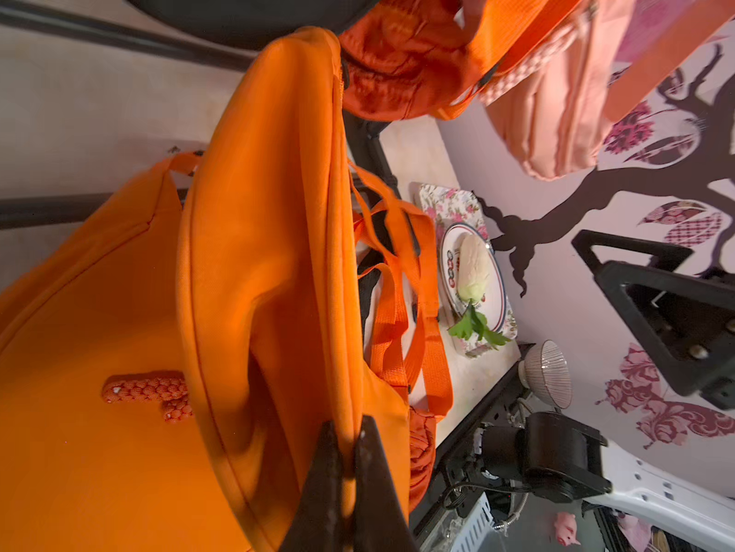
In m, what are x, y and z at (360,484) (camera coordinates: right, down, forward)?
(-0.002, 0.044, 0.071)

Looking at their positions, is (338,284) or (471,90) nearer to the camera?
(338,284)

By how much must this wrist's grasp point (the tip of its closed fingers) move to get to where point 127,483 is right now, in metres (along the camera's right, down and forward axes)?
(-0.152, 0.081, 0.099)

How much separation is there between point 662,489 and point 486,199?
546 millimetres

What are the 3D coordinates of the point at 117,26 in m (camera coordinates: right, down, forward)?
(-0.248, -0.231, 0.276)

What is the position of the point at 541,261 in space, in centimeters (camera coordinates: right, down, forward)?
(37.7, -3.0, 70.9)

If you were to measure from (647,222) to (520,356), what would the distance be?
1.025 feet

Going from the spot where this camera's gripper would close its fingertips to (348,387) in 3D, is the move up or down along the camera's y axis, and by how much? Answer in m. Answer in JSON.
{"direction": "up", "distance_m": 0.020}

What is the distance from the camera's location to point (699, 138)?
1.724 feet

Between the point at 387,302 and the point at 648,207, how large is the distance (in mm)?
513

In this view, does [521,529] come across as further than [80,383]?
Yes

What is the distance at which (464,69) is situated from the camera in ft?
0.737

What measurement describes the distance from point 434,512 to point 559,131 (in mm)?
422

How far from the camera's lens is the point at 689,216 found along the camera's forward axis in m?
0.552

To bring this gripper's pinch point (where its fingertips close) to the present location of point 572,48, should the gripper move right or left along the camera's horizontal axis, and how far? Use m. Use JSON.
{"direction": "right", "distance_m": 0.156}

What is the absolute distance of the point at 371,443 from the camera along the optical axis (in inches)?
3.27

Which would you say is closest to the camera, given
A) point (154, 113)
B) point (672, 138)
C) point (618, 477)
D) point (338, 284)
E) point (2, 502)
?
point (338, 284)

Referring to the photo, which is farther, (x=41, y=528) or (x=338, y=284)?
(x=41, y=528)

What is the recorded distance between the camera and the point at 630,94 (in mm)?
288

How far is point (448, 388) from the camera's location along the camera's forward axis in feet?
1.467

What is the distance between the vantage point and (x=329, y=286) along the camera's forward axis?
8.0 centimetres

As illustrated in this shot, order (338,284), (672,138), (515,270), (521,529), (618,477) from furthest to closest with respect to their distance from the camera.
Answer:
(515,270) → (672,138) → (521,529) → (618,477) → (338,284)

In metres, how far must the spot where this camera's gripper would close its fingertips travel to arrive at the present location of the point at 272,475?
0.026

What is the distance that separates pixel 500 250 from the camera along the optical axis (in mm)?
760

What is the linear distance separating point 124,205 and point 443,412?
1.353ft

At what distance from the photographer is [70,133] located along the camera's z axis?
237 millimetres

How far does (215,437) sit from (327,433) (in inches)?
1.29
